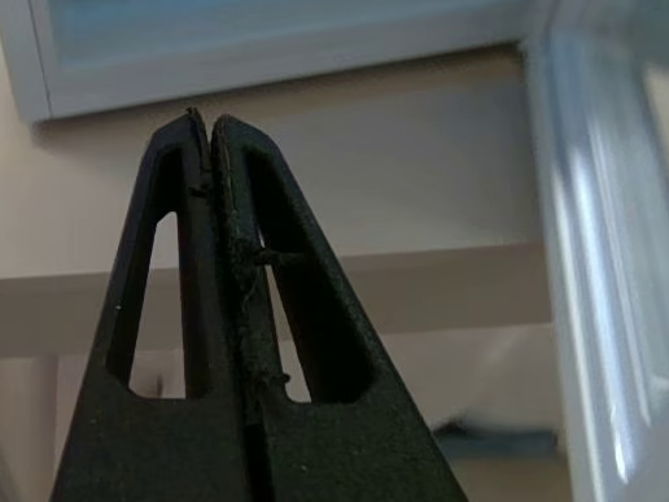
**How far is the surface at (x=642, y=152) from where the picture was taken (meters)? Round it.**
Estimated at 0.47 m.

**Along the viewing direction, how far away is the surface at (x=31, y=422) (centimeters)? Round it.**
Close to 77 cm.

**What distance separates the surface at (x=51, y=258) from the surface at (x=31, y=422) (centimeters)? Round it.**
The distance is about 36 cm.

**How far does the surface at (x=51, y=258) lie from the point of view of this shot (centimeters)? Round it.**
Approximately 47 cm.

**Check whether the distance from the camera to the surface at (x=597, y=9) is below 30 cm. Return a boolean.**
false

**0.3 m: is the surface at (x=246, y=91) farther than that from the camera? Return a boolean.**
true

